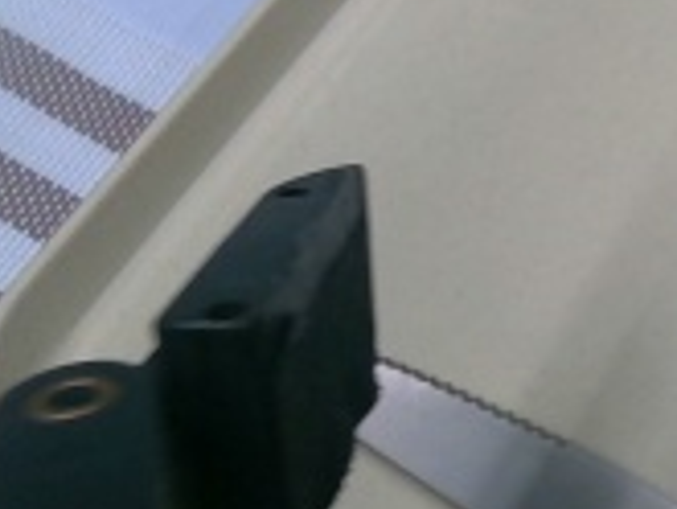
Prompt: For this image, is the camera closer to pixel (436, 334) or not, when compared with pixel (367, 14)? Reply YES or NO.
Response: YES

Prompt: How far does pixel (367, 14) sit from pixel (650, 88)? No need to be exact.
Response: 63 mm

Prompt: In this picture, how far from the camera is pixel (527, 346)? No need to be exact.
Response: 164 mm

